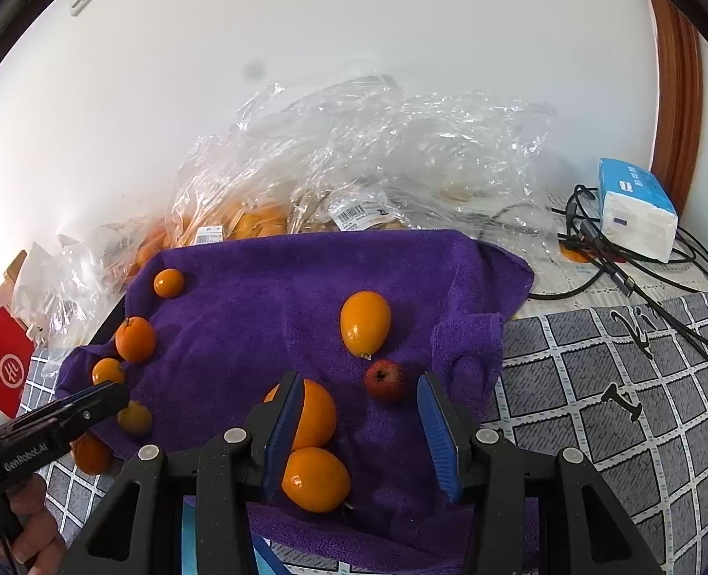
Operator: what is distance of the point at (473, 134) to the camera
a: 12.9 centimetres b: 24.2 centimetres
Robot: b
Operator: Which one's nearer, the point at (582, 362) or the point at (372, 199)?
a: the point at (372, 199) b: the point at (582, 362)
Robot: b
Operator: From where this photo was taken, how far away is the point at (565, 99)?
a: 49.6 centimetres b: 12.0 centimetres c: 24.4 centimetres
Robot: c
Operator: please estimate depth for the point at (178, 175)
a: 143.2 centimetres b: 31.5 centimetres c: 67.2 centimetres
Robot: b
Operator: Please report the distance between the lens and the point at (309, 231).
a: 12.7 centimetres b: 26.5 centimetres c: 18.3 centimetres
Robot: b
Operator: please estimate depth for the point at (328, 159)
a: 46.3 centimetres b: 30.1 centimetres
Robot: b
